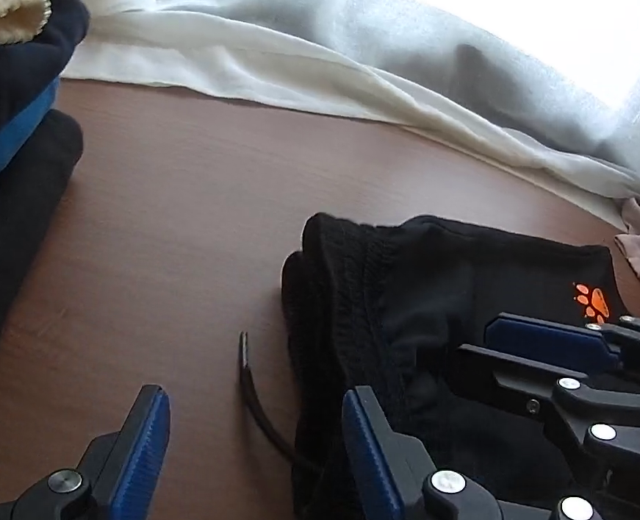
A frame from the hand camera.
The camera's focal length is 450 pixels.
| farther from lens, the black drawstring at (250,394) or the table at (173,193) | the table |
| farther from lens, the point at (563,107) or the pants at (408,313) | the point at (563,107) |
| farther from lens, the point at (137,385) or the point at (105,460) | the point at (137,385) |
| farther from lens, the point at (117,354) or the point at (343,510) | the point at (117,354) |
